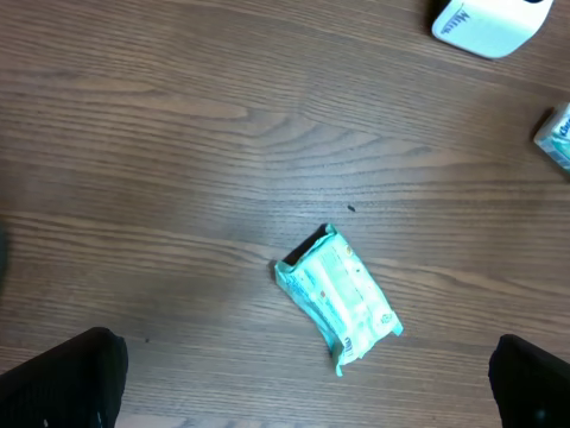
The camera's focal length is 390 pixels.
The side offset from the fingertips to the white scanner works out to 169 mm right.
Projected onto the approach axis, the distance from the fingertips to the white scanner comes to 328 mm.
From the hand camera's perspective, the white scanner is offset from the gripper centerline by 72 mm up.
The gap from the gripper tips to the teal pack at 329,284 is around 245 mm.
